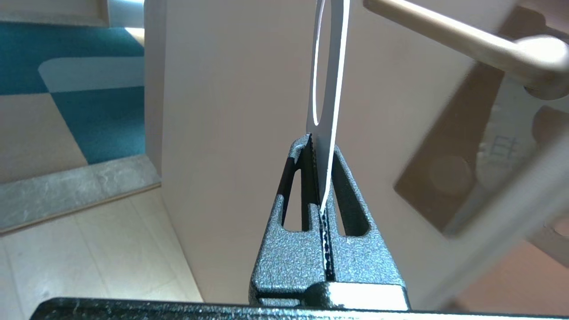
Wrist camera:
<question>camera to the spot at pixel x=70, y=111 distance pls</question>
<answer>approximately 156.3 cm</answer>
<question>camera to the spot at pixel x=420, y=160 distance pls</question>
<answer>approximately 27.7 cm</answer>
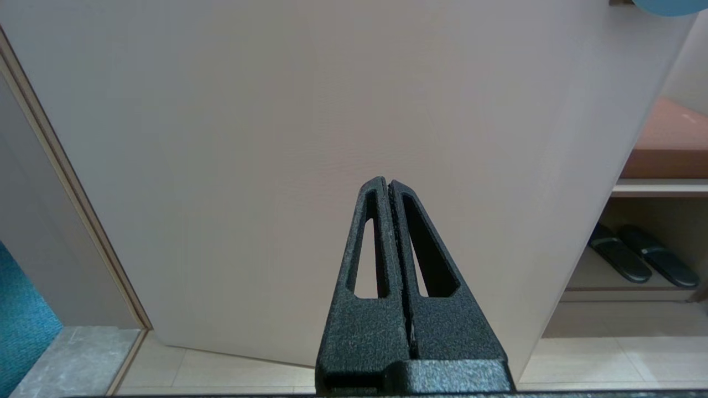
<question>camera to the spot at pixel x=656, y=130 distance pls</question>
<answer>approximately 96.0 cm</answer>
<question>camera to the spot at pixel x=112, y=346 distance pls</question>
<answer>approximately 99.9 cm</answer>
